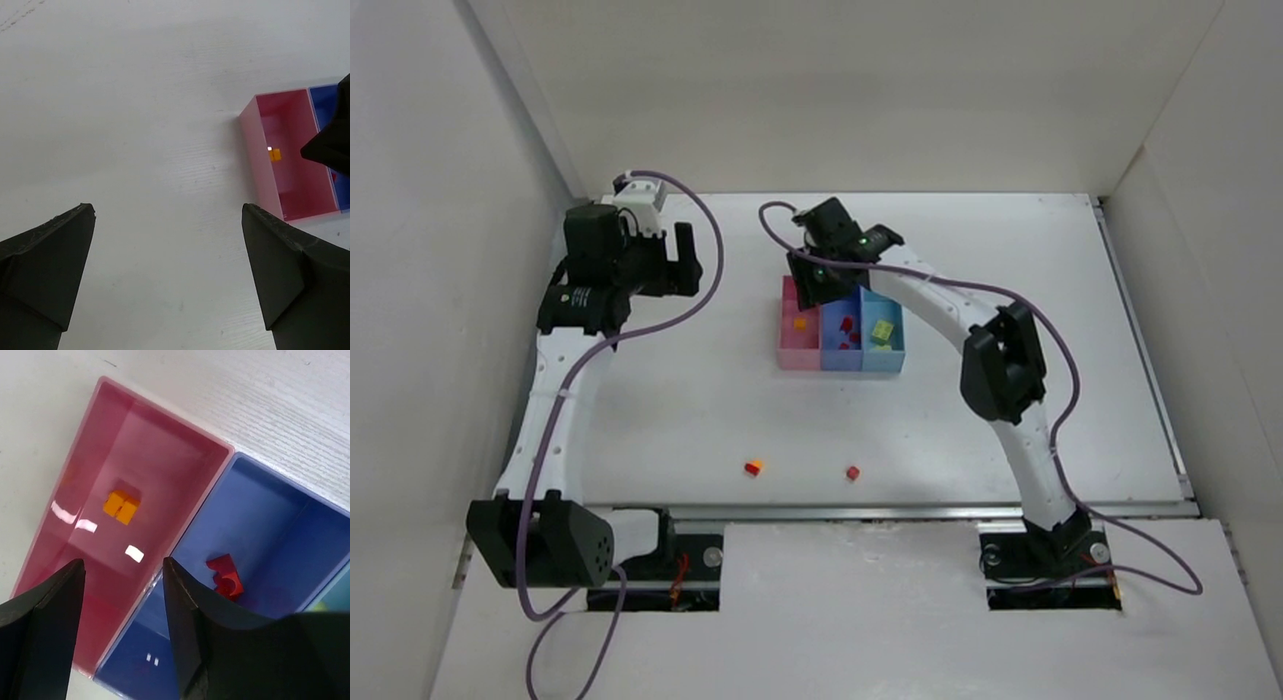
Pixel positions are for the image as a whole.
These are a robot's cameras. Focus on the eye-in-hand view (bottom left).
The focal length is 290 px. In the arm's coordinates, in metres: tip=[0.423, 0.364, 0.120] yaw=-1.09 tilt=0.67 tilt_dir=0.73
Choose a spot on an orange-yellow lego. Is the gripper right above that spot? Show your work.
Orange-yellow lego: pixel (121, 505)
Going straight down, the gripper lands at: (147, 528)
Gap right in the picture: about -0.017 m
Gap up in the picture: about 0.020 m
Picture right, in the arm's axes = (cos(yaw), sin(yaw)) = (cos(-1.09), sin(-1.09)) = (0.462, -0.887)
Picture up, in the arm's axes = (-sin(yaw), cos(yaw)) = (0.887, 0.462)
Move = gap right * picture right + gap up * picture up = -0.017 * (0.462, -0.887) + 0.020 * (0.887, 0.462) = (0.010, 0.024) m
Goal = tip + move = (0.423, 0.364) + (0.010, 0.024) = (0.433, 0.388) m
Length of the move = sqrt(0.010^2 + 0.024^2) = 0.026 m
Lined up (within 0.02 m)? 0.026 >= 0.02, so no
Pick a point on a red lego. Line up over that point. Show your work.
Red lego: pixel (225, 574)
Going straight down, the gripper lands at: (147, 528)
Gap right in the picture: about 0.057 m
Gap up in the picture: about -0.023 m
Picture right, in the arm's axes = (cos(yaw), sin(yaw)) = (cos(-1.09), sin(-1.09)) = (0.462, -0.887)
Picture up, in the arm's axes = (-sin(yaw), cos(yaw)) = (0.887, 0.462)
Move = gap right * picture right + gap up * picture up = 0.057 * (0.462, -0.887) + (-0.023) * (0.887, 0.462) = (0.006, -0.061) m
Goal = tip + move = (0.423, 0.364) + (0.006, -0.061) = (0.429, 0.303) m
Length of the move = sqrt(0.006^2 + (-0.061)^2) = 0.061 m
Lined up before the move (within 0.02 m)? 0.061 >= 0.02, so no
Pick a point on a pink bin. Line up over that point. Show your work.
Pink bin: pixel (88, 467)
Going straight down, the gripper lands at: (147, 528)
Gap right in the picture: about -0.034 m
Gap up in the picture: about 0.048 m
Picture right, in the arm's axes = (cos(yaw), sin(yaw)) = (cos(-1.09), sin(-1.09)) = (0.462, -0.887)
Picture up, in the arm's axes = (-sin(yaw), cos(yaw)) = (0.887, 0.462)
Move = gap right * picture right + gap up * picture up = -0.034 * (0.462, -0.887) + 0.048 * (0.887, 0.462) = (0.027, 0.052) m
Goal = tip + move = (0.423, 0.364) + (0.027, 0.052) = (0.450, 0.416) m
Length of the move = sqrt(0.027^2 + 0.052^2) = 0.059 m
Lined up before the move (within 0.02 m)? 0.059 >= 0.02, so no
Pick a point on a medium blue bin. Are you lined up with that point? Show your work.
Medium blue bin: pixel (278, 532)
Going straight down, the gripper lands at: (147, 528)
Gap right in the picture: about 0.095 m
Gap up in the picture: about 0.001 m
Picture right, in the arm's axes = (cos(yaw), sin(yaw)) = (cos(-1.09), sin(-1.09)) = (0.462, -0.887)
Picture up, in the arm's axes = (-sin(yaw), cos(yaw)) = (0.887, 0.462)
Move = gap right * picture right + gap up * picture up = 0.095 * (0.462, -0.887) + 0.001 * (0.887, 0.462) = (0.045, -0.084) m
Goal = tip + move = (0.423, 0.364) + (0.045, -0.084) = (0.468, 0.280) m
Length of the move = sqrt(0.045^2 + (-0.084)^2) = 0.095 m
Lined up (within 0.02 m)? 0.095 >= 0.02, so no
